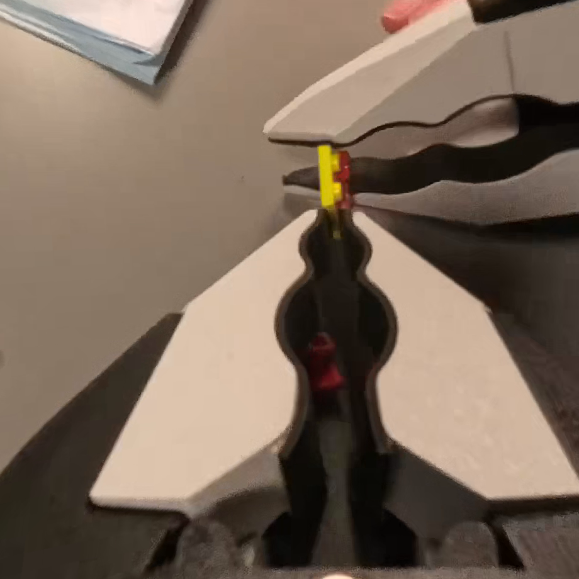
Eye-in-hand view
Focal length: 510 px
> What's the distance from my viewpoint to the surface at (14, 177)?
roughly 0.144 m
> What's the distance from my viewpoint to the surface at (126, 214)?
roughly 0.150 m
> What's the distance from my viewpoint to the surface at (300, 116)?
roughly 0.140 m
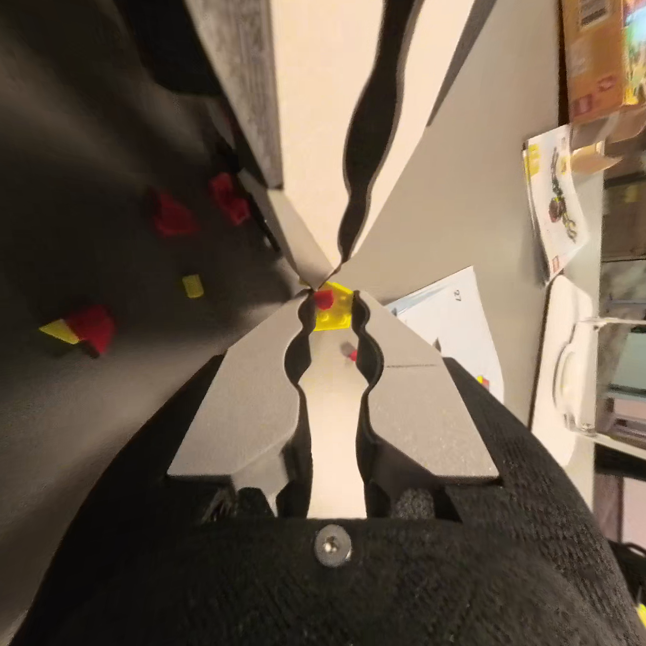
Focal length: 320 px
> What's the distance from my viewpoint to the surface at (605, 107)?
roughly 0.300 m
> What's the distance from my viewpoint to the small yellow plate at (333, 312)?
roughly 0.140 m
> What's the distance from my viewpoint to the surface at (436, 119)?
roughly 0.203 m
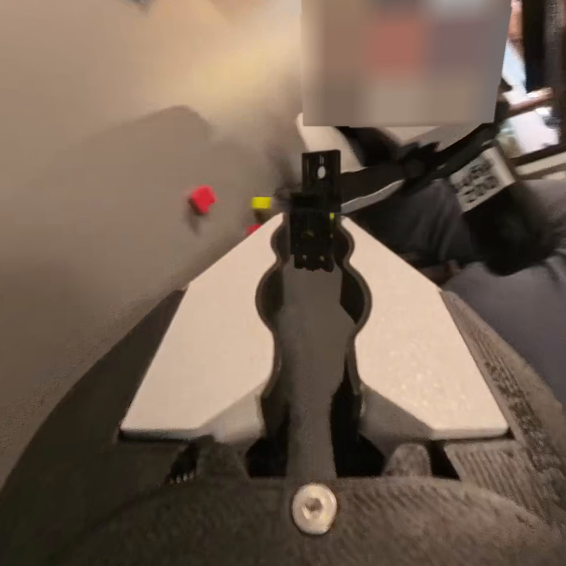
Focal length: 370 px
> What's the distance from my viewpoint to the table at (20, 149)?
roughly 0.104 m
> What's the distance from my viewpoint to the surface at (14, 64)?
roughly 0.106 m
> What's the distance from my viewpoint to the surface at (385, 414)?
roughly 0.069 m
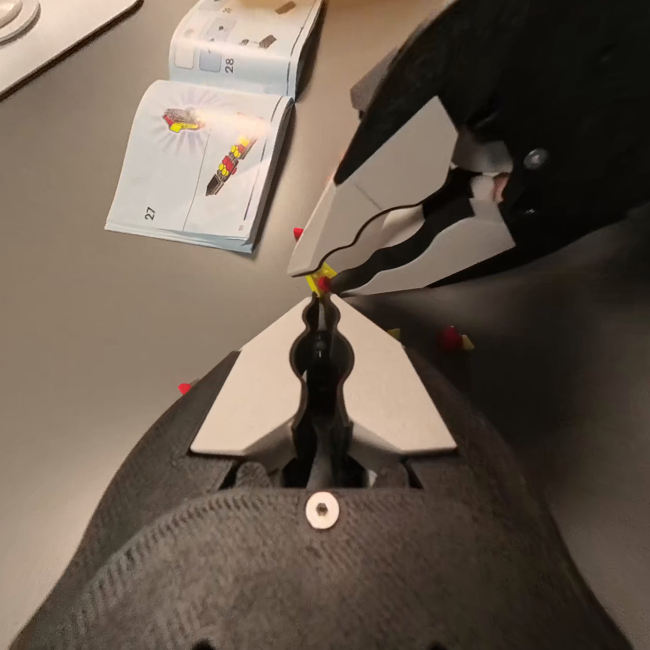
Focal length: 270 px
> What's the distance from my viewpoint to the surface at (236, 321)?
roughly 0.167 m
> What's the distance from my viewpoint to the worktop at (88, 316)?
roughly 0.169 m
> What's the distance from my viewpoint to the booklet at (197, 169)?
roughly 0.188 m
